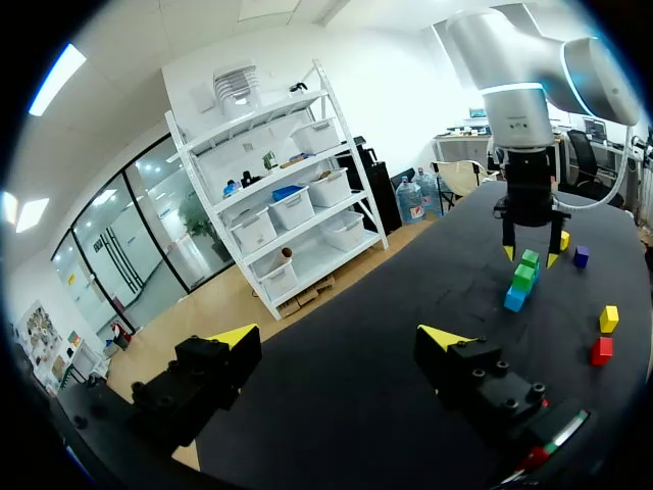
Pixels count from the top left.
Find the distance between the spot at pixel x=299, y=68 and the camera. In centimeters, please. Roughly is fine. 144 centimeters
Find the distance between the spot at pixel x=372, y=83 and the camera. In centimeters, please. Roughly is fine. 180 centimeters
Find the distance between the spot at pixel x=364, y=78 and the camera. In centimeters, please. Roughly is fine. 175 centimeters
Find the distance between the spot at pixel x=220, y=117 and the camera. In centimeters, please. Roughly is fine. 126 centimeters
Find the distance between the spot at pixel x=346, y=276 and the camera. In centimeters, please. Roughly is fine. 173 centimeters
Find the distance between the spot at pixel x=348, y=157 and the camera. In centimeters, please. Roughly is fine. 181 centimeters
